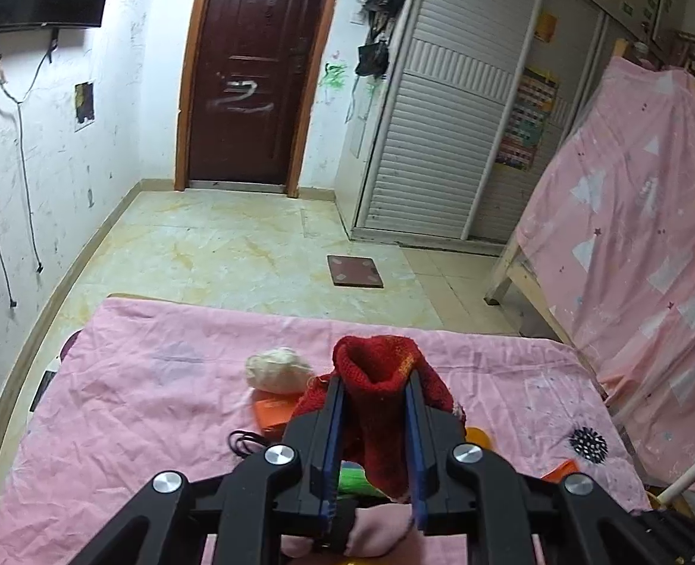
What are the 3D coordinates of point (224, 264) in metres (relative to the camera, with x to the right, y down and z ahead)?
(-0.618, -0.095, 1.765)

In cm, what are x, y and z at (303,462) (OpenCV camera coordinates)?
(-1.1, 4.1, 7.6)

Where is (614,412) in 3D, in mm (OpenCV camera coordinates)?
(980, 476, 1023)

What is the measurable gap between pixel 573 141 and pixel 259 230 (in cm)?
177.8

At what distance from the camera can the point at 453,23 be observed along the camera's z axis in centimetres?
152.6

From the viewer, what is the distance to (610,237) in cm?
119.9

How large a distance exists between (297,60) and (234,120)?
595mm

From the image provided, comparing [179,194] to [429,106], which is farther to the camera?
[179,194]

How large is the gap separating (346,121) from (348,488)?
8.030 ft

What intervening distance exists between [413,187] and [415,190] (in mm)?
23

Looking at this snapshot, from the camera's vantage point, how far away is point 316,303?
5.441 ft

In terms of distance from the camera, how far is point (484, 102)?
181.8 cm

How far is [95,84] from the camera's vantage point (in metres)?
1.273

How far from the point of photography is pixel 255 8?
6.108 ft

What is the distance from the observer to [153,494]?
0.194ft

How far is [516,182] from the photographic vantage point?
2220mm

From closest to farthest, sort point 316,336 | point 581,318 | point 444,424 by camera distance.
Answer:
point 444,424, point 316,336, point 581,318

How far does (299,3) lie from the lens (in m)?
1.911

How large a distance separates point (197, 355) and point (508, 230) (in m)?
2.531

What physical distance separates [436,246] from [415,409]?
232.6cm

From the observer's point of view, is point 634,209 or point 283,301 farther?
point 283,301

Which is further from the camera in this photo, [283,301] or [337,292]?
[337,292]

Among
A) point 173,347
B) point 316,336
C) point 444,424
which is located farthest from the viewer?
point 316,336
